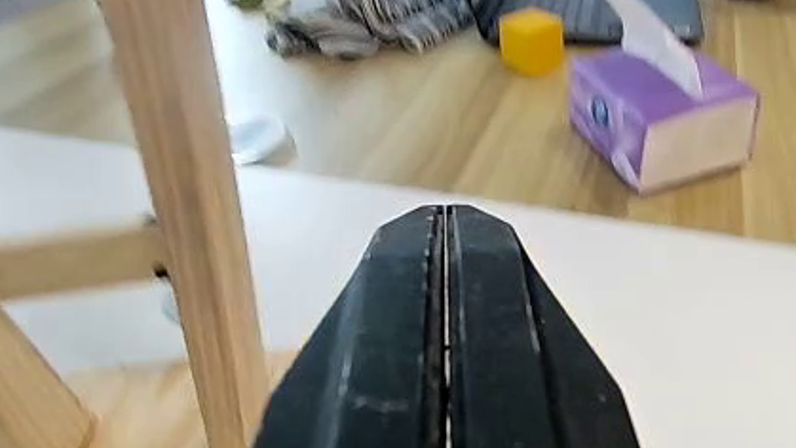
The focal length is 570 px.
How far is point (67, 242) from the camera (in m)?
0.186
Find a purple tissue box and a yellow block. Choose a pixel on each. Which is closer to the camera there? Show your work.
Purple tissue box: at (662, 137), depth ≈ 35.9 cm
Yellow block: at (530, 33), depth ≈ 51.0 cm
Comparison: 35.9 < 51.0
Closer: purple tissue box
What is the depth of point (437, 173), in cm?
42.6
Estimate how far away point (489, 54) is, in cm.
56.9
